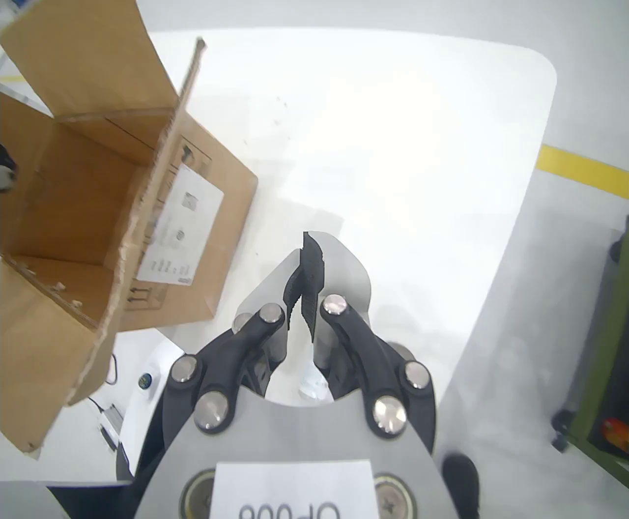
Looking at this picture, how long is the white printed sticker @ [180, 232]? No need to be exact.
13 cm
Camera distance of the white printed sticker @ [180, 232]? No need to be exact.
26 cm
